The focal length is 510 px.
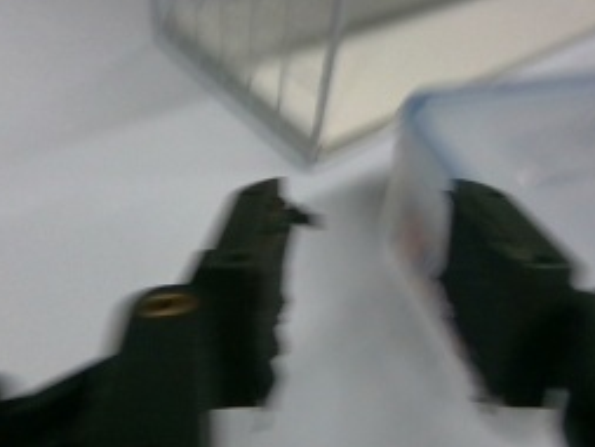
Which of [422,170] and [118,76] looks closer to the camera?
[422,170]

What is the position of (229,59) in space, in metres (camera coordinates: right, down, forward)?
(-0.040, -0.097, 0.301)

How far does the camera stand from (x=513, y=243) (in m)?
0.08

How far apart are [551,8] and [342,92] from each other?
9.81 inches

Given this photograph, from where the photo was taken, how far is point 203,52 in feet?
1.01

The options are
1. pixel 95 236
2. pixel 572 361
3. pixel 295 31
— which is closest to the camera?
pixel 572 361

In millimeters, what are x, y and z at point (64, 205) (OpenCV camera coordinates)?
(-103, -8, 229)

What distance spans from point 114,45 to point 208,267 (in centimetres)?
29.1

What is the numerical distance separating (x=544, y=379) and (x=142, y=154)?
220 millimetres

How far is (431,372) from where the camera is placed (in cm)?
19.1

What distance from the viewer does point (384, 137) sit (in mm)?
287

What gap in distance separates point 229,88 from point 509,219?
23.5 centimetres

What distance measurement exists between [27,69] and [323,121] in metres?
0.18

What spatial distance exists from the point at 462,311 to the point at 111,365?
62mm

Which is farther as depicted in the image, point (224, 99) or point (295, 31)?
point (295, 31)

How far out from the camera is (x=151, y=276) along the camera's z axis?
0.684 feet

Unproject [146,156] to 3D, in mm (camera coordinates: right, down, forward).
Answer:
(-75, -34, 256)

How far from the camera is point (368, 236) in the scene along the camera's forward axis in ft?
0.77

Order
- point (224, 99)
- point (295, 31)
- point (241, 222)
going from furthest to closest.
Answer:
point (295, 31)
point (224, 99)
point (241, 222)

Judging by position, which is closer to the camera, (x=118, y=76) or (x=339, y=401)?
(x=339, y=401)

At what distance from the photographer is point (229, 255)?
0.270ft

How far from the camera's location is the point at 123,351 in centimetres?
6.5

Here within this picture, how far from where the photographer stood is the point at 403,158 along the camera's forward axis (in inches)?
7.63
